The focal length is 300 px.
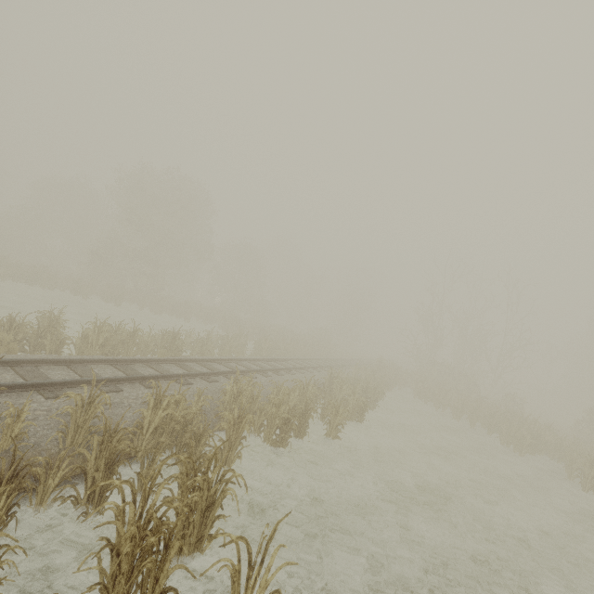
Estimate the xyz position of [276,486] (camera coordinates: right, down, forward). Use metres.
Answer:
(-0.53, 4.83, 7.56)

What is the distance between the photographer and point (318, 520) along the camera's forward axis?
6.76 metres

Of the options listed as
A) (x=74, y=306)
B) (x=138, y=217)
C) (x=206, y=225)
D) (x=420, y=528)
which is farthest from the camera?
(x=206, y=225)

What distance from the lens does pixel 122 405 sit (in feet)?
24.2

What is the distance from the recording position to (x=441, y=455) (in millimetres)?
13359

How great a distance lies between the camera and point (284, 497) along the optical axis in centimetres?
724

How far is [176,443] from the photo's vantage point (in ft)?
22.5

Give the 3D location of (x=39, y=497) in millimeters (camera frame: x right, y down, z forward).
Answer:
(-4011, 3129, 4625)

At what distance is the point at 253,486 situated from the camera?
7.29 m

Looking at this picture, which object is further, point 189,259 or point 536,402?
point 536,402

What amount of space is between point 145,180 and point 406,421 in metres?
32.2

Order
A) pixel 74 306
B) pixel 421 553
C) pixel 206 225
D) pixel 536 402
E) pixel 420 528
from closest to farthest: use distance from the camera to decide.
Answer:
pixel 421 553 → pixel 420 528 → pixel 74 306 → pixel 206 225 → pixel 536 402

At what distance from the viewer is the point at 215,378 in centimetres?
1145

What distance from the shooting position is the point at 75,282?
80.3 feet

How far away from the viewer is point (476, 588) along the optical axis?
6.05 meters

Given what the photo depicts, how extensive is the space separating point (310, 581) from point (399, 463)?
725 cm

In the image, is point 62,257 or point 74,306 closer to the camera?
point 74,306

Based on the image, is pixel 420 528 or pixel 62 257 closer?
pixel 420 528

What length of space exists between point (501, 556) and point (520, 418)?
1408 centimetres

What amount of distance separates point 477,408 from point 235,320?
20975mm
